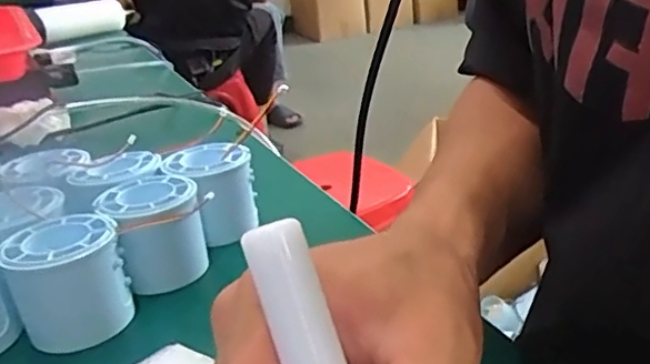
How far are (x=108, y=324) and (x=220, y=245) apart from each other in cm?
9.0

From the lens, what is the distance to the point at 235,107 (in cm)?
196.1

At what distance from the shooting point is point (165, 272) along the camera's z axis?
383mm

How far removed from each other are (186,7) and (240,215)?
4.589 ft

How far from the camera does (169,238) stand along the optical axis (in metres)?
0.384

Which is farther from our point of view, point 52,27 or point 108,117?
point 52,27

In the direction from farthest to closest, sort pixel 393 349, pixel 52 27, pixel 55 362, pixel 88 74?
pixel 52 27 > pixel 88 74 > pixel 55 362 > pixel 393 349

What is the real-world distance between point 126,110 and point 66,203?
30.4cm

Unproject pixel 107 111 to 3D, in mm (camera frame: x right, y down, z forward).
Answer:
(-214, -71, 690)

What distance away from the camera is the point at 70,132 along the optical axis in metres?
0.664

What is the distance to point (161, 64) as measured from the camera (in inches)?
35.92

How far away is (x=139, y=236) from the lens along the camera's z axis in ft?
1.212

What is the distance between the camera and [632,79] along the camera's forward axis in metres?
0.187

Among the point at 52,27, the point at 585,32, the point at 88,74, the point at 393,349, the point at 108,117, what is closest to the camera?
the point at 393,349

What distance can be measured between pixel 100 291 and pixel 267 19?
6.093ft

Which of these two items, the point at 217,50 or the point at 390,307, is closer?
the point at 390,307

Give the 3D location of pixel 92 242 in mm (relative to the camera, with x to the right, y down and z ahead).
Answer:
(-113, 30, 343)

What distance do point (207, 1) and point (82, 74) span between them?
3.272 ft

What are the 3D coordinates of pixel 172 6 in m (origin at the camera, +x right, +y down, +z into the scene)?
(-0.374, -0.442, 1.706)

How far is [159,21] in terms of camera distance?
1706mm

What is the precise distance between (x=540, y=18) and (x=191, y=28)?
1.599m

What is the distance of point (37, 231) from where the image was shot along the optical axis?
36.1 centimetres

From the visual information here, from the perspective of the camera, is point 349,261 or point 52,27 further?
point 52,27
